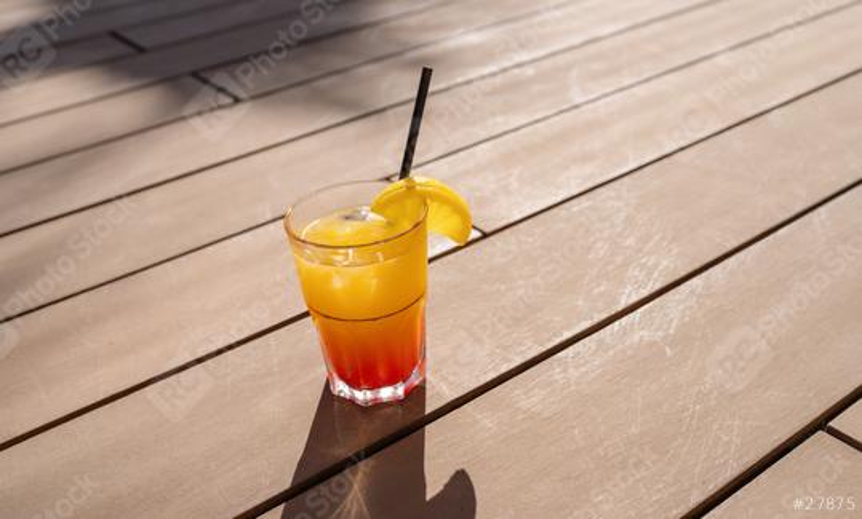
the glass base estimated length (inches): 2
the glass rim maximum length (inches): 3
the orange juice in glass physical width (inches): 3
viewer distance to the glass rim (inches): 27
